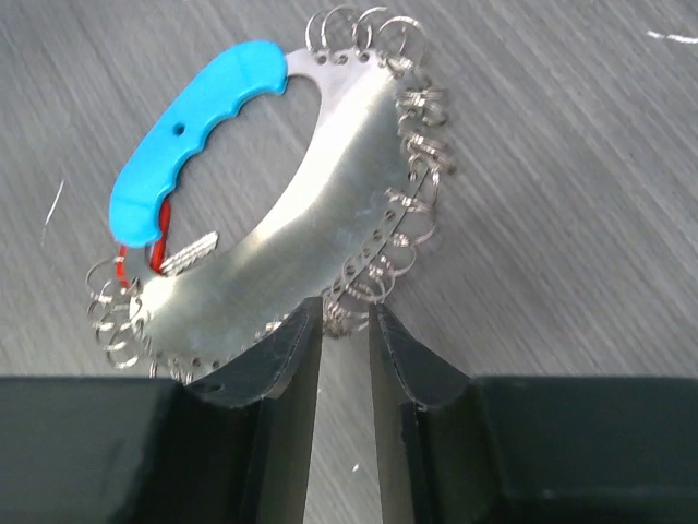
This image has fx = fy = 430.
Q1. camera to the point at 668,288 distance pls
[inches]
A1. 6.2 inches.

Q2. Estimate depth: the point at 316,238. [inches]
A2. 7.4 inches.

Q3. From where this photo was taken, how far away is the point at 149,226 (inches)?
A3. 7.8 inches.

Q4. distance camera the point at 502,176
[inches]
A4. 6.9 inches.

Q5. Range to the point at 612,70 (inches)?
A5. 6.6 inches.

